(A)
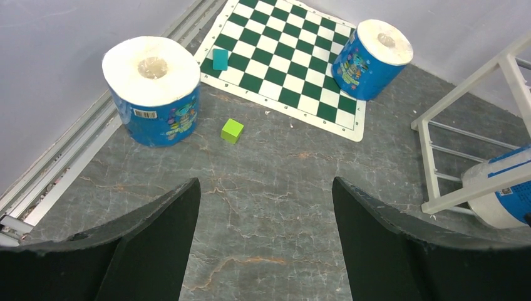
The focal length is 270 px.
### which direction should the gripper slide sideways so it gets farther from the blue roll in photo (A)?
Left

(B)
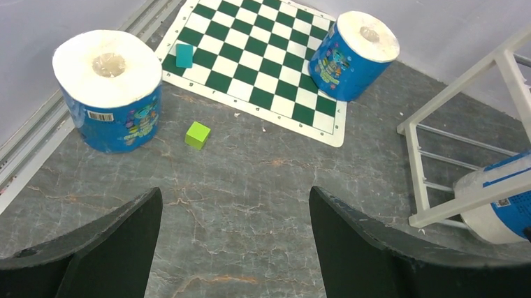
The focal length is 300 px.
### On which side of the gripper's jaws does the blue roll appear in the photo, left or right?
Right

